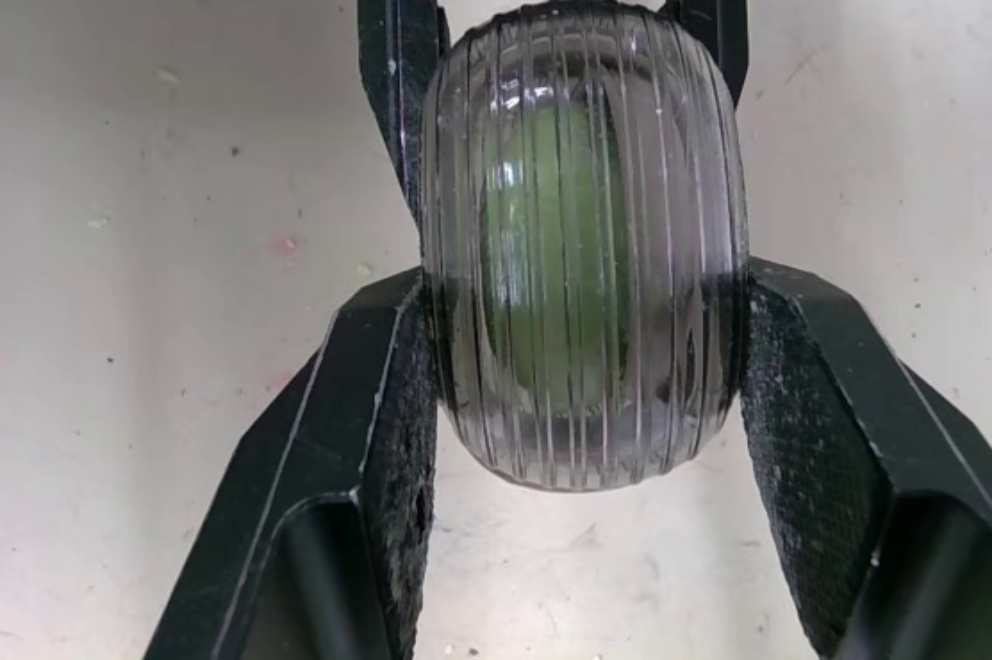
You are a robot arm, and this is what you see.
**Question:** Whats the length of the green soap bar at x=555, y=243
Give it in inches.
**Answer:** around 1.5 in

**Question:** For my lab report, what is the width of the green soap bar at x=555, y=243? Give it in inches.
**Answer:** around 0.7 in

